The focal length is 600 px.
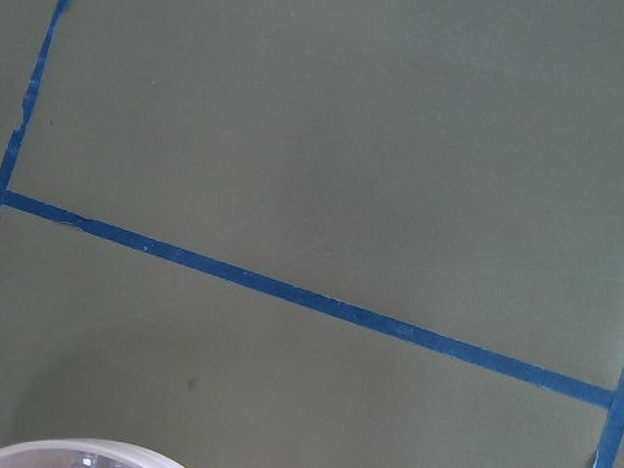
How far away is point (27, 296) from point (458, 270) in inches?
10.78

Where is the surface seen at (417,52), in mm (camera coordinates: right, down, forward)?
(63, -109, 367)

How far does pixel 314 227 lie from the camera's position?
0.36 metres

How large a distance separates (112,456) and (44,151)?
0.22 metres

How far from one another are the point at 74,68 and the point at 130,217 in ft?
0.36

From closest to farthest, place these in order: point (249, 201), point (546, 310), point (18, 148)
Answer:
1. point (546, 310)
2. point (249, 201)
3. point (18, 148)

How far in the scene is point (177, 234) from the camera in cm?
37.5

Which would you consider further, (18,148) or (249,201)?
(18,148)

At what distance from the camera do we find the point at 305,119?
1.218ft

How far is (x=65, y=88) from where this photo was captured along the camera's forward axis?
0.39 meters

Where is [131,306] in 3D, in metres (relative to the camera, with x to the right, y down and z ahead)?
(-0.114, 0.046, 0.374)

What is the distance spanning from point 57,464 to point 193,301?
11.9 cm

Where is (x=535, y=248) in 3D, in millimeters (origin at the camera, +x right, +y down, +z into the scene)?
(126, 8, 347)

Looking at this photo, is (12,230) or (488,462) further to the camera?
(12,230)

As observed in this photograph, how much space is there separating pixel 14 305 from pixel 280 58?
0.774ft

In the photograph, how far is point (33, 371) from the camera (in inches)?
14.88

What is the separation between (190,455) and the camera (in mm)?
360

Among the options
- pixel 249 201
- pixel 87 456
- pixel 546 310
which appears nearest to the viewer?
pixel 87 456

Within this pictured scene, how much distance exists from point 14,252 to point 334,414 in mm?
233

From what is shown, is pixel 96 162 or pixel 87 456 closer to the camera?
pixel 87 456

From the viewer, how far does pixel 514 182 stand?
0.35 meters

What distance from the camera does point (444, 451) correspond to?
1.123 feet

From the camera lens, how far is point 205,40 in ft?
1.26
